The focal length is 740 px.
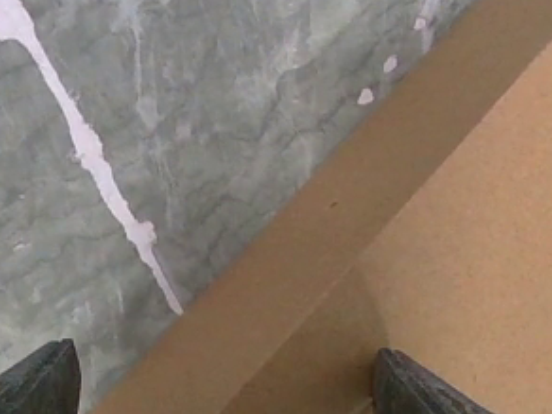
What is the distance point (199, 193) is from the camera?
18.5 cm

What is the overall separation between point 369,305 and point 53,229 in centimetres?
7.8

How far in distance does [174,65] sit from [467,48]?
2.75 inches

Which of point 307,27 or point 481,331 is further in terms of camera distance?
point 307,27

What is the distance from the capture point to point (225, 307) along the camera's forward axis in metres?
0.17

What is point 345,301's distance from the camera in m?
0.14

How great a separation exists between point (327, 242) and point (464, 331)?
0.03 meters

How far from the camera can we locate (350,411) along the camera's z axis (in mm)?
147

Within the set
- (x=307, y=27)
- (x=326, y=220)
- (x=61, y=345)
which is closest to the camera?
(x=61, y=345)

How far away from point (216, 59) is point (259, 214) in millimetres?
40

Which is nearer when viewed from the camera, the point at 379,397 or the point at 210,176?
the point at 379,397

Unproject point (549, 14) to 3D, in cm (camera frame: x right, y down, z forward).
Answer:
(5.7, -4.0, 16.3)

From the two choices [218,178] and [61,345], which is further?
[218,178]

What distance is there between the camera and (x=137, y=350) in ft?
0.60

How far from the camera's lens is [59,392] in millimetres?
130

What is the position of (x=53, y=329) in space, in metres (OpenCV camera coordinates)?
(-0.054, 0.030, 0.176)

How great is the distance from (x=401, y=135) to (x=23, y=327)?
0.10 meters

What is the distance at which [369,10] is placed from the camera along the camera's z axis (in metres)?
0.20

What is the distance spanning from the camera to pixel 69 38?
171 mm

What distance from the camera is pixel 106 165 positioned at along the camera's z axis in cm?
17.6

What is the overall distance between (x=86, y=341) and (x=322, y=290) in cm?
6.7

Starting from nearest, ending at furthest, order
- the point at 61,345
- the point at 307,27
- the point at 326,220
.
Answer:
the point at 61,345 → the point at 326,220 → the point at 307,27

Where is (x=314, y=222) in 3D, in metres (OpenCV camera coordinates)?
(0.009, 0.004, 0.170)
